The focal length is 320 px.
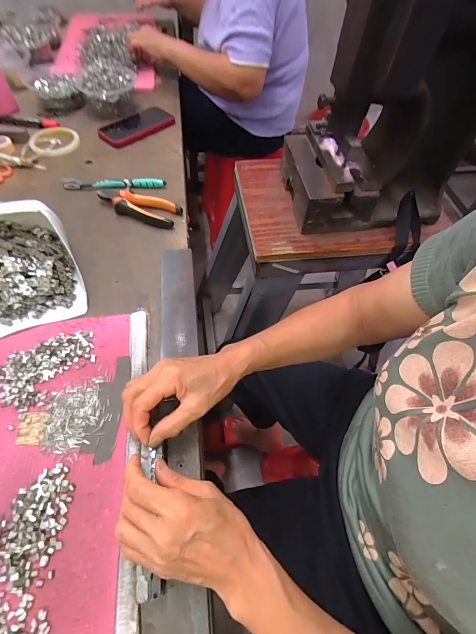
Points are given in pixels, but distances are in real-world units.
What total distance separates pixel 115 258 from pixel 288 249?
299 mm

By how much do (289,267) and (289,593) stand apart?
479 millimetres

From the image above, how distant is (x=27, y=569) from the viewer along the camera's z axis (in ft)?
0.94

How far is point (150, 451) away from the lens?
1.071 feet

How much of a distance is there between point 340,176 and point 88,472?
1.864 ft

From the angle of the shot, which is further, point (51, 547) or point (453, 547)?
point (51, 547)

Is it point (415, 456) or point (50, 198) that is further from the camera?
point (50, 198)

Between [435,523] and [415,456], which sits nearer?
[435,523]

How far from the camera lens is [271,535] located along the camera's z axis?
1.501ft

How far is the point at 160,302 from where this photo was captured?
1.513ft

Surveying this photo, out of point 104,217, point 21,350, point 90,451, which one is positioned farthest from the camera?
point 104,217

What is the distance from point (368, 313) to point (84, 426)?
1.190ft

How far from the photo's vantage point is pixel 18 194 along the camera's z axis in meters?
0.57

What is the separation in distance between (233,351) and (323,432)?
28.6cm

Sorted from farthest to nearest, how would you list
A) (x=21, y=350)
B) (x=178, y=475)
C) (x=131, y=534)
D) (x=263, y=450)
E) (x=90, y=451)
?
1. (x=263, y=450)
2. (x=21, y=350)
3. (x=90, y=451)
4. (x=178, y=475)
5. (x=131, y=534)

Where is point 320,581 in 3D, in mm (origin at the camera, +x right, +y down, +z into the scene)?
(108, 345, 415)

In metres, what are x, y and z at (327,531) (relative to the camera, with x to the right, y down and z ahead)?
(0.127, 0.304, 0.451)

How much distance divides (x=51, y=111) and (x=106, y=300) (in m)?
0.58

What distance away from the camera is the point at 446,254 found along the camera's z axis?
0.971 feet

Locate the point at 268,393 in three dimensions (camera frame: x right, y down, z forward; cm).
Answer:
(6.1, 15.1, 62.9)

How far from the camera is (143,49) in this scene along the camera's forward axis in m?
0.86

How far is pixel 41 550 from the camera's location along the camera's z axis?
0.29 m

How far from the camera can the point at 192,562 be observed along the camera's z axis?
25.7cm
